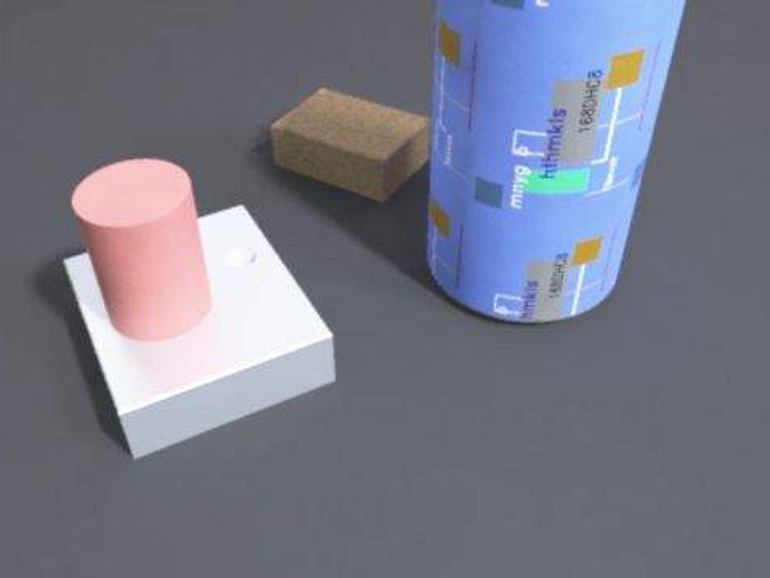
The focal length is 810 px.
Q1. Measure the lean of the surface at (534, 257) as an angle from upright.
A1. 0°

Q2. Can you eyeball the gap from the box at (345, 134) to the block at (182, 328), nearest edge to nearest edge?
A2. 5.0 centimeters

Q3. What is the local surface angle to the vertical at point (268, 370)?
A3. 0°

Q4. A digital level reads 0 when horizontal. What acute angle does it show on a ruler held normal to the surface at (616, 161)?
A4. 0°

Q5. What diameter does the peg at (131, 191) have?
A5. 3.2 centimeters

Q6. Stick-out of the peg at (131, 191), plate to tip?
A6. 4.3 centimeters

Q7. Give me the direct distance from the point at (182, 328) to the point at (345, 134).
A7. 12.2 centimeters

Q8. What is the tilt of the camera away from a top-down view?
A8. 48°

